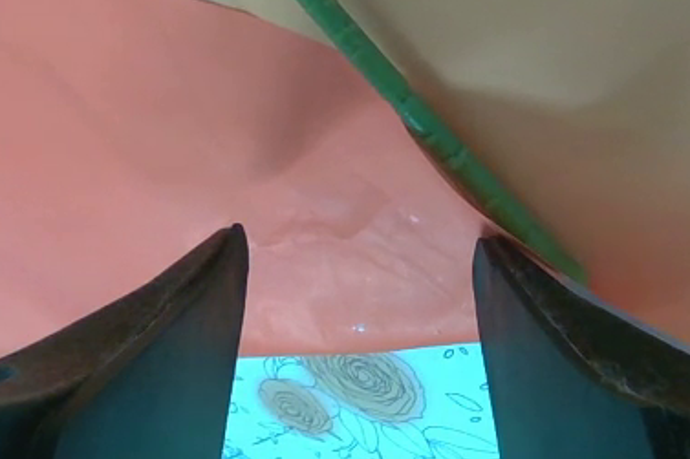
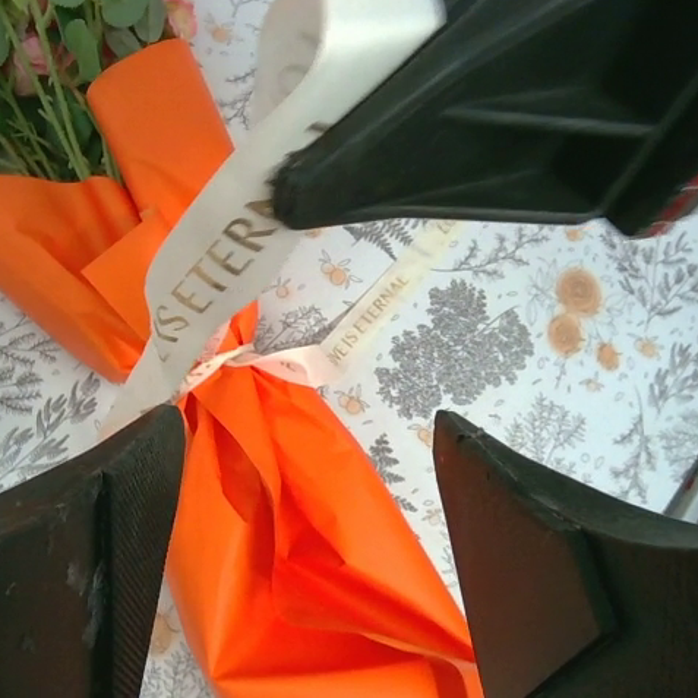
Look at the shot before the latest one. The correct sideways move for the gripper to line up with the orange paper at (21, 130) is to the left.
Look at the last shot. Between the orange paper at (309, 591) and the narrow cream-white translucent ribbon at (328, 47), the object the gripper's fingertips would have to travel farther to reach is the orange paper.
